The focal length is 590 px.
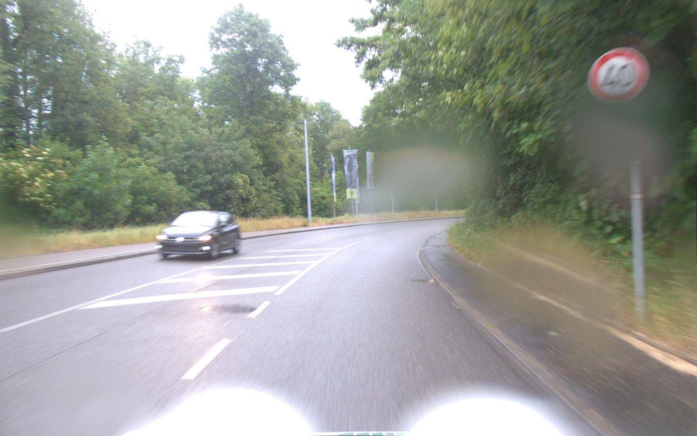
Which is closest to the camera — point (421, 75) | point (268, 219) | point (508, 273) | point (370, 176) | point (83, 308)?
point (83, 308)

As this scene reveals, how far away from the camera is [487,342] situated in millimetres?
7114

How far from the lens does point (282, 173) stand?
56.9 meters

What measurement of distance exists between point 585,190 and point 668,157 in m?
2.02

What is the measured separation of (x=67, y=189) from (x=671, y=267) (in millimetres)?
27991

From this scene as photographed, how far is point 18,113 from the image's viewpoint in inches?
1296

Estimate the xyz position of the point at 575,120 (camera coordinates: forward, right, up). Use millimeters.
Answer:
(9257, 3496, 1412)

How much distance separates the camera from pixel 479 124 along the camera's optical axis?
1267 centimetres

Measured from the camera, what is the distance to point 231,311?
8.91 m

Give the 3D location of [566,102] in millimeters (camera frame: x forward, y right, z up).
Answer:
(10019, 3635, 1818)

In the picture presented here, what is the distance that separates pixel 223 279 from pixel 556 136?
7485mm

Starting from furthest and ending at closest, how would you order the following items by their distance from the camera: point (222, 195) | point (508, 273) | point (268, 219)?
1. point (268, 219)
2. point (222, 195)
3. point (508, 273)

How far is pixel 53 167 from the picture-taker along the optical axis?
29292 mm

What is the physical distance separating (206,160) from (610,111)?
115 ft

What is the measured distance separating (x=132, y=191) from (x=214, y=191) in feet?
31.0

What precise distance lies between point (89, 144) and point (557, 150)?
3202cm

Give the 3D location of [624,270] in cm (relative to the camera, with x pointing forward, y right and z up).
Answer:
(795, 366, -72)

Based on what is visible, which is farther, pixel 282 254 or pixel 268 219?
pixel 268 219

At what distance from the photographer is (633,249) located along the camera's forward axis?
9512 millimetres

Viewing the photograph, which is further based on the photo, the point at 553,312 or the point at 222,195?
the point at 222,195

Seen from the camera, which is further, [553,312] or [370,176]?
[370,176]

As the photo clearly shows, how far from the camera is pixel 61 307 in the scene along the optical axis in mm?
8820

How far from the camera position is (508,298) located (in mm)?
9620
